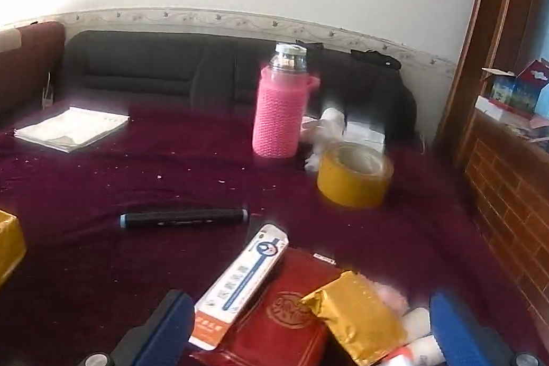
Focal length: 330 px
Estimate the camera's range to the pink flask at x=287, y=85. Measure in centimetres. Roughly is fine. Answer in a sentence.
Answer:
Looking through the camera, the pink flask at x=287, y=85 is about 46cm away.
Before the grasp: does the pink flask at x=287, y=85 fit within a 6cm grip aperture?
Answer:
No.
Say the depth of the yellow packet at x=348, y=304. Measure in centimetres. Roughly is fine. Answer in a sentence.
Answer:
Looking through the camera, the yellow packet at x=348, y=304 is about 23cm away.
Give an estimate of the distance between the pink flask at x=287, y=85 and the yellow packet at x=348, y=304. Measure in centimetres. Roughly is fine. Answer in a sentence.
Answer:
The yellow packet at x=348, y=304 lies at a distance from the pink flask at x=287, y=85 of about 35cm.
